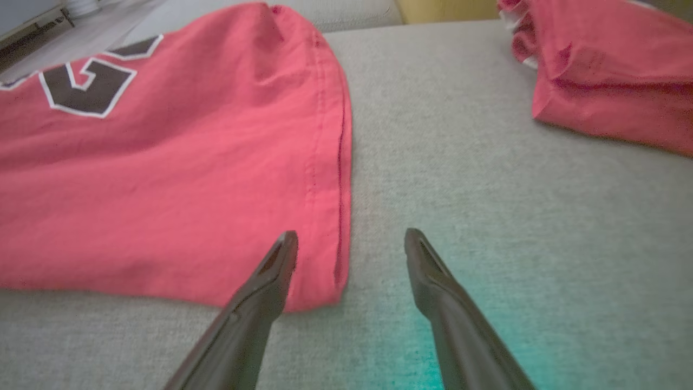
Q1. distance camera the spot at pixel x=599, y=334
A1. 91 millimeters

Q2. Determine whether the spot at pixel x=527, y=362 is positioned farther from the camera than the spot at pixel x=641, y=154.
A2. no

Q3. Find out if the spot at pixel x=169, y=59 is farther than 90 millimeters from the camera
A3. yes

